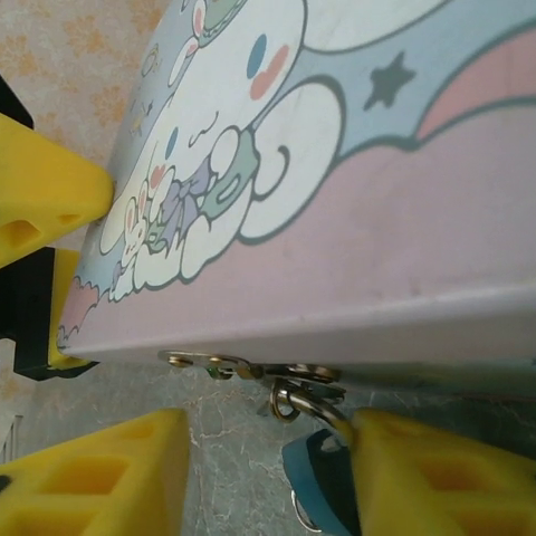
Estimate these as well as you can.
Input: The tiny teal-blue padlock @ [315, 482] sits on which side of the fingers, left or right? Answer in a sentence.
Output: With respect to the fingers, the tiny teal-blue padlock @ [315, 482] is located on the right.
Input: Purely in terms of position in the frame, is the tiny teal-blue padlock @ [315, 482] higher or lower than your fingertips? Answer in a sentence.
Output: In the frame, the tiny teal-blue padlock @ [315, 482] appears lower than the fingertips.
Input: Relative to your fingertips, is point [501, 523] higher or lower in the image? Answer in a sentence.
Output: In the image, point [501, 523] appears lower than the fingertips.
